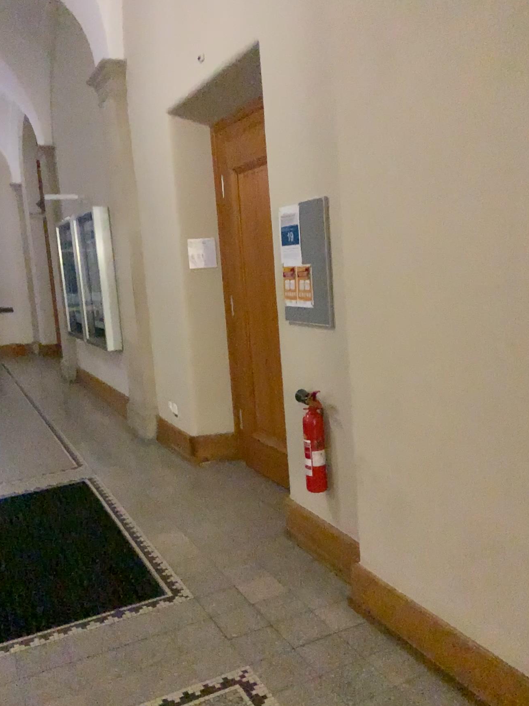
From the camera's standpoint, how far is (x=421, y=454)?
93.1 inches

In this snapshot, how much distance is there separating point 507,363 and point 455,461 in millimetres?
432

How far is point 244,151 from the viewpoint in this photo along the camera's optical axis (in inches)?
174

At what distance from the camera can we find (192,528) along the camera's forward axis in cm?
379

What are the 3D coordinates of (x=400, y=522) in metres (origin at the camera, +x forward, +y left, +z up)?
(2.54, -0.53, -0.66)

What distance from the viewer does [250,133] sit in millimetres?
4328

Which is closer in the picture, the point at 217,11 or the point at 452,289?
the point at 452,289

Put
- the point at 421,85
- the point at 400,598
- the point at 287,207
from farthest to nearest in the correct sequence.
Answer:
1. the point at 287,207
2. the point at 400,598
3. the point at 421,85

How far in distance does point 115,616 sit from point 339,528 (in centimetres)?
111

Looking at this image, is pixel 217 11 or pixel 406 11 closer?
pixel 406 11

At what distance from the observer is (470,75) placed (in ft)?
6.26

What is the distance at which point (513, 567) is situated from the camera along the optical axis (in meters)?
2.03

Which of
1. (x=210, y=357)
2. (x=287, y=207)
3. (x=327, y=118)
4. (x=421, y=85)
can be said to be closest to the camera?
(x=421, y=85)

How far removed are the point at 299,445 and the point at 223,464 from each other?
72.5 inches

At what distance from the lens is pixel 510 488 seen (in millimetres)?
2001

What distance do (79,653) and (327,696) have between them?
1.03 metres

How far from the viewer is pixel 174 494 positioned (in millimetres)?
4356

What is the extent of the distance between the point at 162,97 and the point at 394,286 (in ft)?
10.1

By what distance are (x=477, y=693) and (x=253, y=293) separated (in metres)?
2.99

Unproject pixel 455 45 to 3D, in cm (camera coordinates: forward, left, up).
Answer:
(195, -58, 93)

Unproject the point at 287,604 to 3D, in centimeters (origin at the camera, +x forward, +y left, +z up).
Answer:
(290, -10, -112)

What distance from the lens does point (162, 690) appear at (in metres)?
2.38

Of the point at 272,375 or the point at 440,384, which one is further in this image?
the point at 272,375
